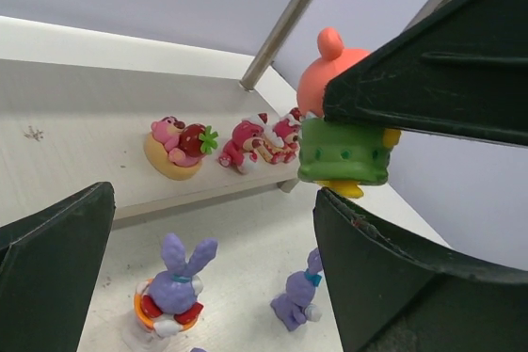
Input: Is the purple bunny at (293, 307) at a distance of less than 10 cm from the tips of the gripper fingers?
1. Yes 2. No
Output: 2
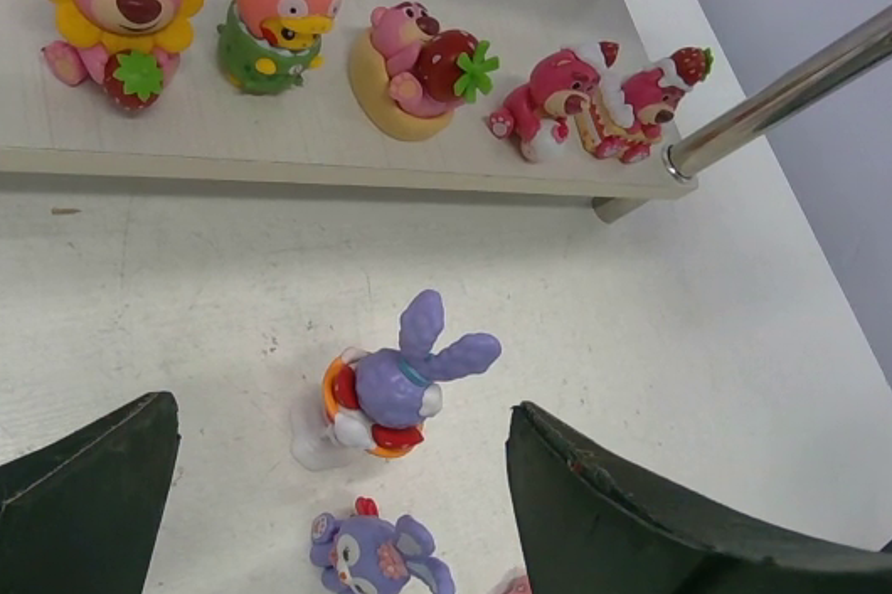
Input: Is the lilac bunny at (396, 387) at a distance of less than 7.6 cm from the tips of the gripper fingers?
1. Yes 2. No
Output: 2
